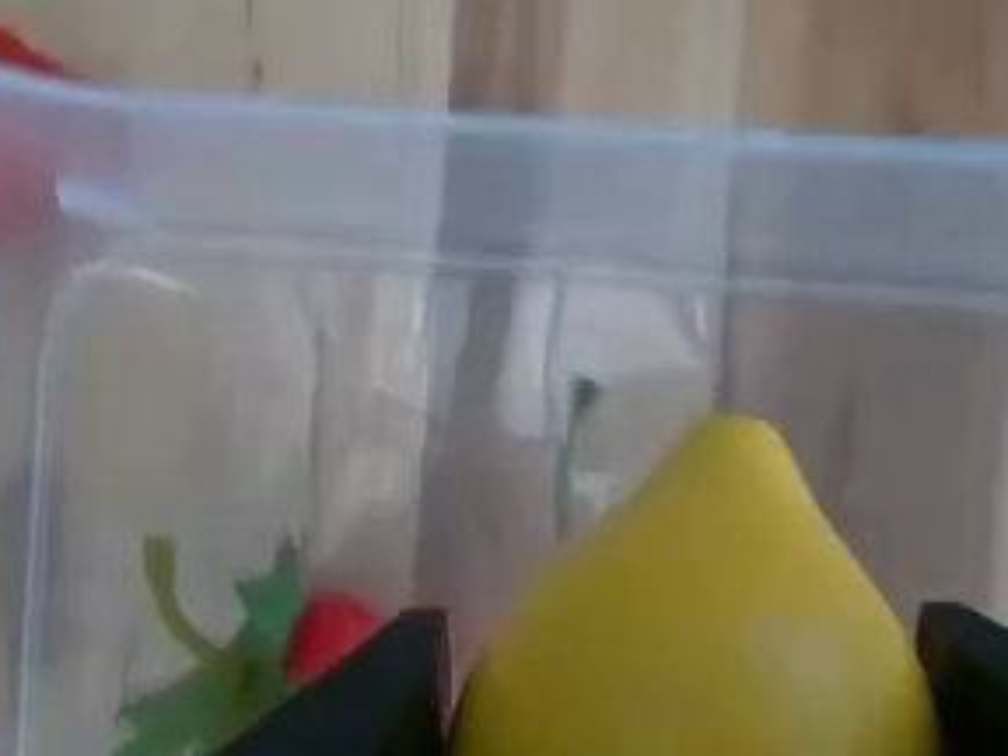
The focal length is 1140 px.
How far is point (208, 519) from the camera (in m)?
0.18
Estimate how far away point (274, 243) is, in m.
0.17
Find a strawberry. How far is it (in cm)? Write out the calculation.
Position in the image: (330, 621)
Edges: (286, 663), (358, 602)
Size in the image = √((358 - 286)² + (663 - 602)²) = 94 px
Real size ≈ 1.5 cm
Distance = focal length · real size / size in the image = 1140 · 1.5 / 94 = 18.2 cm
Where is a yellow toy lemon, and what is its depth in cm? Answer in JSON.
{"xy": [694, 736], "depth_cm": 8.1}
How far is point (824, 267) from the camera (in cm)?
16.9
